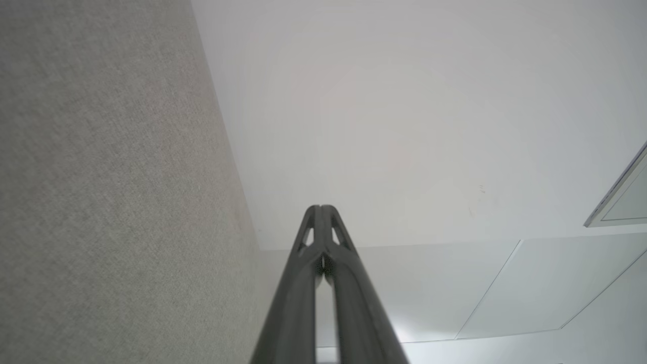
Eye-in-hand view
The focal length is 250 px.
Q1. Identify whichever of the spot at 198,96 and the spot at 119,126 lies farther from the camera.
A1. spot at 198,96

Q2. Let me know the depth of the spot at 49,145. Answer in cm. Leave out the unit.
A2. 13.2

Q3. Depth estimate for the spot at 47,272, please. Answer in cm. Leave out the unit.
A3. 12.8

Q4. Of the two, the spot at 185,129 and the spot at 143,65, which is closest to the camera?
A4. spot at 143,65

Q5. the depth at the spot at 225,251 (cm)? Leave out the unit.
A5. 36.7

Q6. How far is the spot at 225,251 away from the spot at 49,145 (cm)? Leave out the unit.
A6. 26.9

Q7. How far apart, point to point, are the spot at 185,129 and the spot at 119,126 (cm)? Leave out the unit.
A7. 9.3

